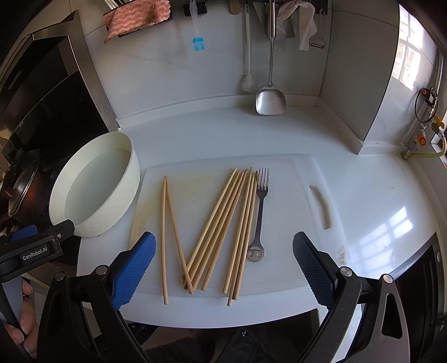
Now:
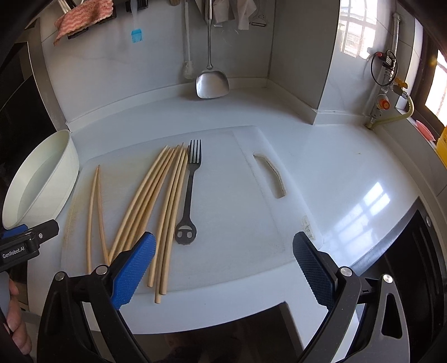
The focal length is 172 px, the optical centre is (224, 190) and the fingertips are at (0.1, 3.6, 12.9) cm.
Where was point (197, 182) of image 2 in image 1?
[265, 209]
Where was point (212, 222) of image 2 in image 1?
[275, 244]
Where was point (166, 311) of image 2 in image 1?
[233, 311]
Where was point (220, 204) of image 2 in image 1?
[283, 230]
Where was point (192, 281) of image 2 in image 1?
[257, 289]
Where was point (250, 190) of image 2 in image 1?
[306, 220]
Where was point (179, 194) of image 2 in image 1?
[251, 218]
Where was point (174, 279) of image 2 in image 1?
[244, 287]
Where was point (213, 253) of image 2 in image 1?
[275, 269]
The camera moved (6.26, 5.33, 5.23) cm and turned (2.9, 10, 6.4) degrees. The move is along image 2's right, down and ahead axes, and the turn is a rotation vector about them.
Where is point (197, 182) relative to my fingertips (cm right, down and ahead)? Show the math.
Same point in image 1: (265, 209)
Lens distortion: small
With the camera's turn undone = (265, 209) rotated by (-2.9, -10, -6.4) degrees = (237, 214)
Disparity in x = 237 − 197 = 40 px
Pixels from centre = 237 − 224 = 13 px
Depth = (focal length × move right − pixels from centre × move ahead) ÷ disparity = (172 × 6.26 − 13 × 5.23) ÷ 40 = (1076.72 − 67.99) ÷ 40 = 1008.73 ÷ 40 = 25.2 cm
Right of the camera = (x − centre x) × depth ÷ focal length = (197 − 224) × 25.2 ÷ 172 = -4.0 cm
Down from the camera = (y − centre y) × depth ÷ focal length = (182 − 190) × 25.2 ÷ 172 = -1.2 cm
Offset = (right, down, depth) − fingertips = (-4.0, -1.2, 25.2) − (0.1, 3.6, 12.9) = (-4.1, -4.8, 12.3) cm
Would closing now pinch that exact spot? no
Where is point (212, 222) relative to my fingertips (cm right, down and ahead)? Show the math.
Same point in image 1: (275, 244)
Lens distortion: too large to triangulate
Depth ≈ 21.1 cm
Right of the camera = (x − centre x) × depth ÷ focal length = (212 − 224) × 21.1 ÷ 172 = -1.5 cm
Down from the camera = (y − centre y) × depth ÷ focal length = (222 − 190) × 21.1 ÷ 172 = 3.9 cm
Offset = (right, down, depth) − fingertips = (-1.5, 3.9, 21.1) − (0.1, 3.6, 12.9) = (-1.6, 0.3, 8.2) cm
Would closing now pinch that exact spot? no
